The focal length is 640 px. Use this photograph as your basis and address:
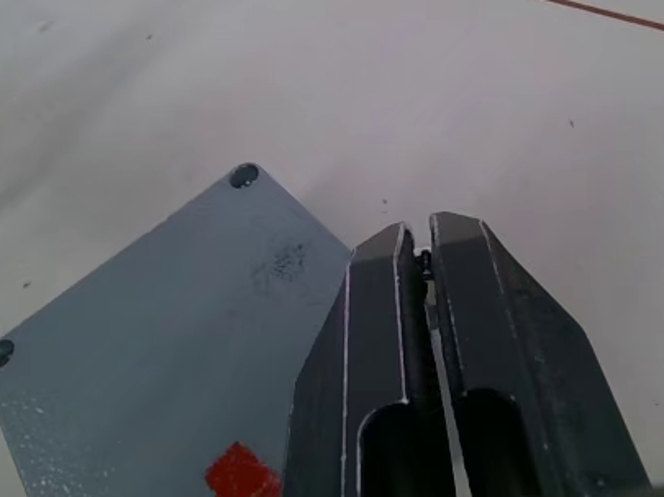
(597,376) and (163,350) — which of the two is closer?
(597,376)

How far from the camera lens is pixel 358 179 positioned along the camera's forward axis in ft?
0.688

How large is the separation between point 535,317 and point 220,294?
7.6cm

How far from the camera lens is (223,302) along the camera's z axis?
0.130 meters

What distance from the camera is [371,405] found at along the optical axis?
66 mm

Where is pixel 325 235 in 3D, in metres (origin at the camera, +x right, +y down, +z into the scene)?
(-0.001, -0.003, 0.132)

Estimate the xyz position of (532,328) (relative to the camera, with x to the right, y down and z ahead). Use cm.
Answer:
(2.2, 0.9, 6.9)

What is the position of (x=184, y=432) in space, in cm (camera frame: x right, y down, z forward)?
(-2.5, 3.2, 11.6)

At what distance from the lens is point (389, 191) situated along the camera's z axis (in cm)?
20.4

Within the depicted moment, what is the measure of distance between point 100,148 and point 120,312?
0.131 m

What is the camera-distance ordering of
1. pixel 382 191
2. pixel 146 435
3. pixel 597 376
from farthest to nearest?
1. pixel 382 191
2. pixel 146 435
3. pixel 597 376

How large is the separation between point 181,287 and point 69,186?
12.2 cm

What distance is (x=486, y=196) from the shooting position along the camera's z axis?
0.641 feet

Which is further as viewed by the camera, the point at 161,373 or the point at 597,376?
the point at 161,373

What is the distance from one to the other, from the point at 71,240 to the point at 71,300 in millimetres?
87

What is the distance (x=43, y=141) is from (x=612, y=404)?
244 millimetres

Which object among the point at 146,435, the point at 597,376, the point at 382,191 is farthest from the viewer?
the point at 382,191

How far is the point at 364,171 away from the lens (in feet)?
0.694

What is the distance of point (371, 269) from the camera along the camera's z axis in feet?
0.290

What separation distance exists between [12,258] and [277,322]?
5.23 inches

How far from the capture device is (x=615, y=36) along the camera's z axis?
23.4 centimetres

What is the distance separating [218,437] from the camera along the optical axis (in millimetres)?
113

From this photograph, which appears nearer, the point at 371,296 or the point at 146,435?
the point at 371,296
